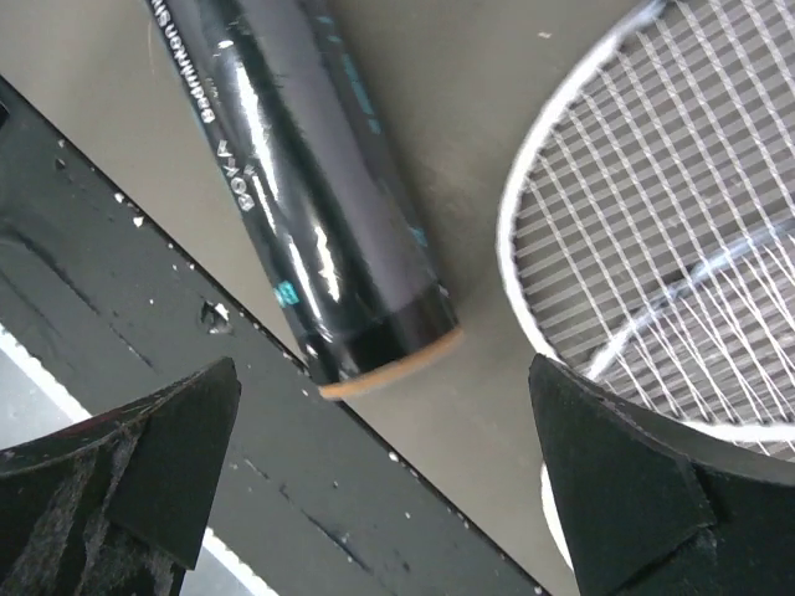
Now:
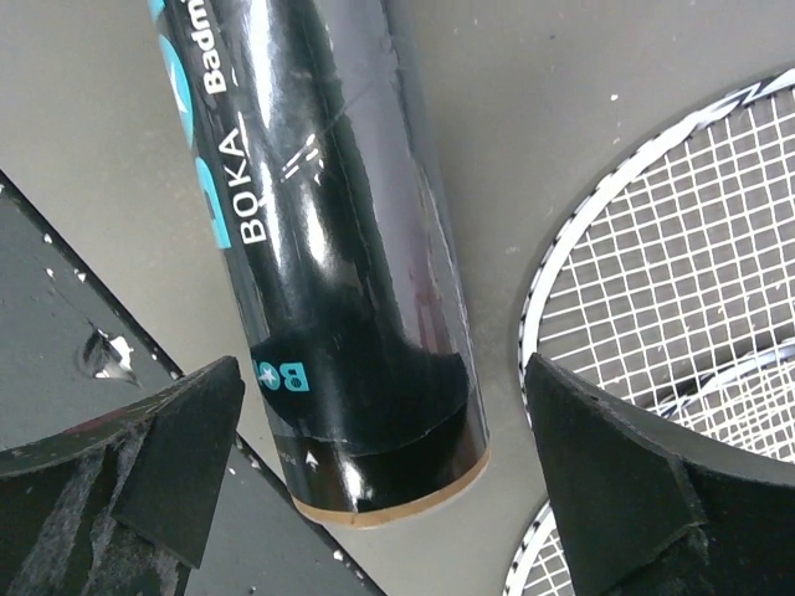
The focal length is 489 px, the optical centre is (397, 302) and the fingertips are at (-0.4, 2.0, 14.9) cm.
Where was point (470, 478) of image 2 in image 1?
[435, 348]
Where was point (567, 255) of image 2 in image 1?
[526, 179]
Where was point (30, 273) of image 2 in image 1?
[164, 270]
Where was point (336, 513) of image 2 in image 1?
[332, 386]
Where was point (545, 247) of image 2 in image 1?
[504, 175]
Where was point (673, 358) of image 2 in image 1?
[654, 253]
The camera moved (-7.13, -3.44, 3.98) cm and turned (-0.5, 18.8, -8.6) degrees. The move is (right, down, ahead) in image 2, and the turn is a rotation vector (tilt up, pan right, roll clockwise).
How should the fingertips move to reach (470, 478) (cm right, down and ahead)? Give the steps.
Match in image 1: (435, 348)
Lens distortion: small
Corrected for the turn = (435, 348) rotated by (0.5, -18.8, 8.6) degrees = (265, 338)
Parallax in x = 265 − 470 = -205 px
Pixels from centre = 265 − 397 = -132 px
Depth = (focal length × move right − pixels from centre × move ahead) / parallax = (489 × (-7.13) − (-132) × 3.98) / (-205) = (-3486.57 − (-525.36)) / (-205) = -2961.21 / (-205) = 14.4 cm
Right of the camera = (x − centre x) × depth / focal length = (470 − 397) × 14.4 / 489 = 2.1 cm
Down from the camera = (y − centre y) × depth / focal length = (478 − 302) × 14.4 / 489 = 5.2 cm
From the fingertips = (right, down, depth) − fingertips = (2.1, 5.2, 14.4) − (-0.4, 2.0, 14.9) = (2.5, 3.2, -0.5) cm
Between the fingers? maybe
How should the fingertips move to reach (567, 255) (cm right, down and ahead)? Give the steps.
Match in image 1: (526, 179)
Lens distortion: small
Corrected for the turn = (526, 179) rotated by (0.5, -18.8, 8.6) degrees = (380, 187)
Parallax in x = 380 − 567 = -187 px
Pixels from centre = 380 − 397 = -17 px
Depth = (focal length × move right − pixels from centre × move ahead) / parallax = (489 × (-7.13) − (-17) × 3.98) / (-187) = (-3486.57 − (-67.66)) / (-187) = -3418.91 / (-187) = 18.3 cm
Right of the camera = (x − centre x) × depth / focal length = (567 − 397) × 18.3 / 489 = 6.4 cm
Down from the camera = (y − centre y) × depth / focal length = (255 − 302) × 18.3 / 489 = -1.8 cm
From the fingertips = (right, down, depth) − fingertips = (6.4, -1.8, 18.3) − (-0.4, 2.0, 14.9) = (6.8, -3.8, 3.4) cm
Between the fingers? no
